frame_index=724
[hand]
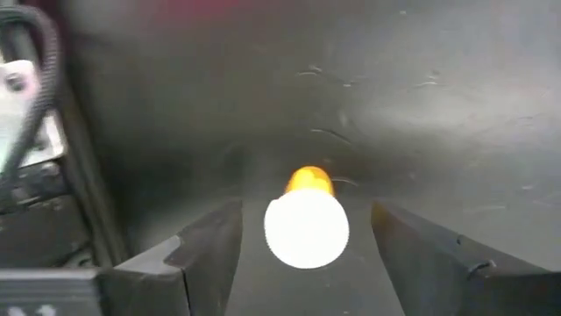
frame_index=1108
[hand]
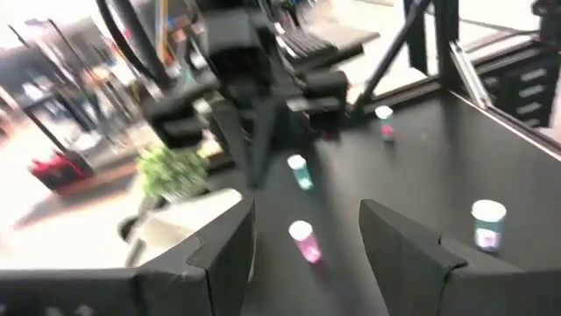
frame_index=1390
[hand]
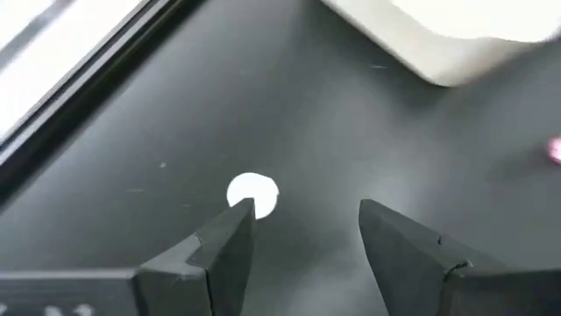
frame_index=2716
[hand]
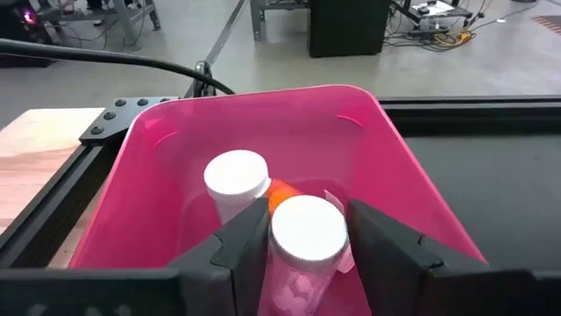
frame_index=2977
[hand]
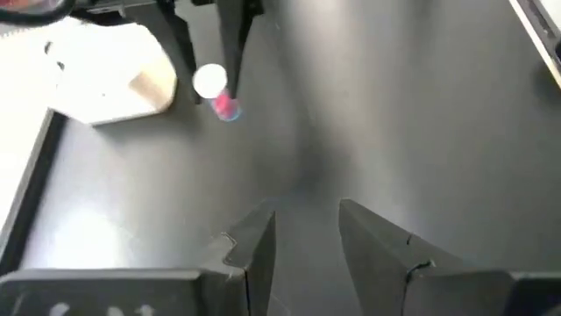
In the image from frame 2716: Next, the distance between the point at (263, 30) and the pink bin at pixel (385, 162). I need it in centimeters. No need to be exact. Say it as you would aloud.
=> Two hundred ninety-one centimetres.
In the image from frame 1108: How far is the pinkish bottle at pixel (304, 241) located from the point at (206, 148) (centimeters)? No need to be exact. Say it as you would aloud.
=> Forty-nine centimetres.
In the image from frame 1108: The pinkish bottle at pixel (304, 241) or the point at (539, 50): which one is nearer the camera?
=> The pinkish bottle at pixel (304, 241).
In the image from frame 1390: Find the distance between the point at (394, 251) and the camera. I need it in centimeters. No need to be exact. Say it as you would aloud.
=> Eight centimetres.
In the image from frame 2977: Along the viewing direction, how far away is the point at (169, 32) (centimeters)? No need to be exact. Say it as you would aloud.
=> Twenty centimetres.
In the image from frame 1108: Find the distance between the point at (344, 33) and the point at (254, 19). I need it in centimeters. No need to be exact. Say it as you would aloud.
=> Ninety-three centimetres.
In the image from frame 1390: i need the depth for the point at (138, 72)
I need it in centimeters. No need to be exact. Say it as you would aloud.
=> Twenty-five centimetres.
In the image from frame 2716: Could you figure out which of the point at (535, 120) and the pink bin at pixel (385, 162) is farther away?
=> The point at (535, 120).
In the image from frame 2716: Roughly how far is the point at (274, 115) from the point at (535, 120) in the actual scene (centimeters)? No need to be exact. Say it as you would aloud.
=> Twenty-three centimetres.
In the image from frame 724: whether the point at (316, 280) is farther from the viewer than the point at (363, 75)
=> Yes.
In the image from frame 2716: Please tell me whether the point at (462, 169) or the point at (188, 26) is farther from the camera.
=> The point at (188, 26).
